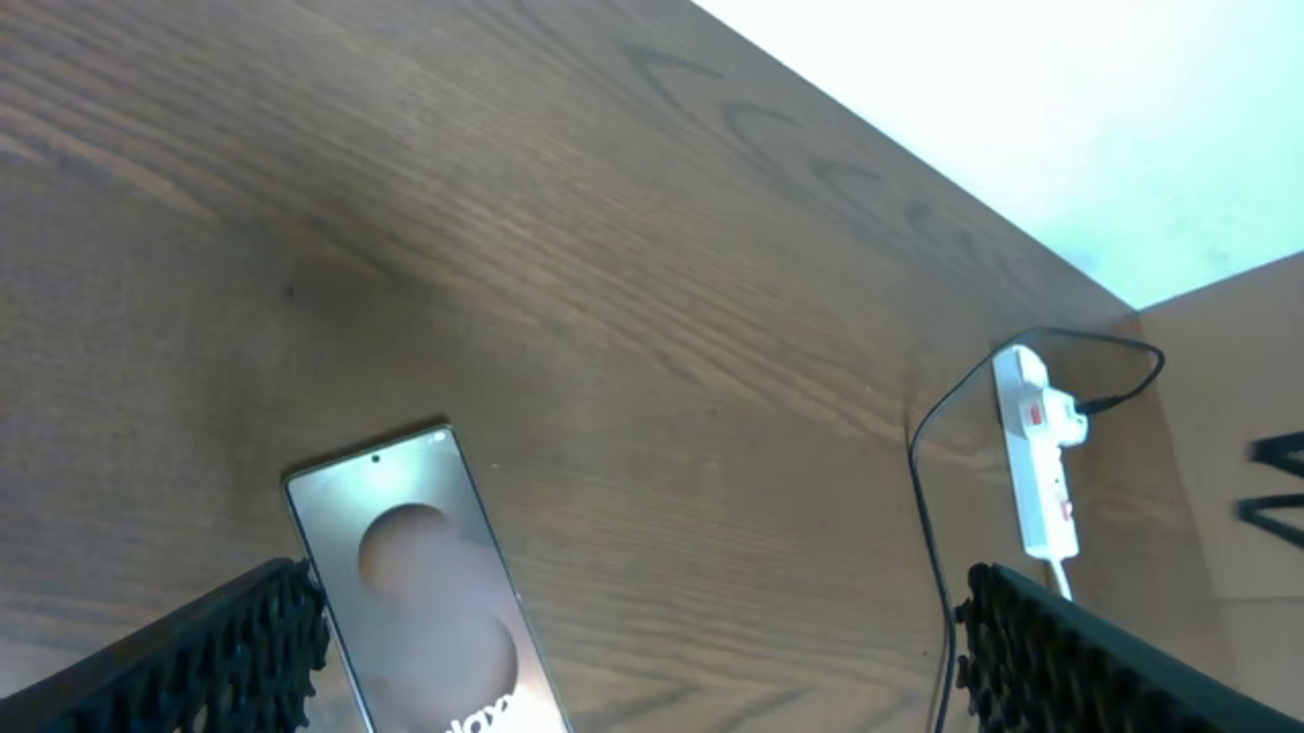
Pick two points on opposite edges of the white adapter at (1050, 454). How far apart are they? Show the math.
True span: about 19.9 cm
Edges: (1032, 351), (1068, 556)
Span in the image = sqrt((1068 - 1032)^2 + (556 - 351)^2) = 208 px
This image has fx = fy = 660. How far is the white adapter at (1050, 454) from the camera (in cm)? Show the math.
Distance = focal length * true span / span in the image = 660 * 19.9 / 208 = 63.1 cm
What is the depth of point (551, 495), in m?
0.35
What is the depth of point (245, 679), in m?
0.08
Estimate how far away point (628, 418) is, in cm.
39.3
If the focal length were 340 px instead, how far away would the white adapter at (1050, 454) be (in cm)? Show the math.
Distance = focal length * true span / span in the image = 340 * 19.9 / 208 = 32.5 cm
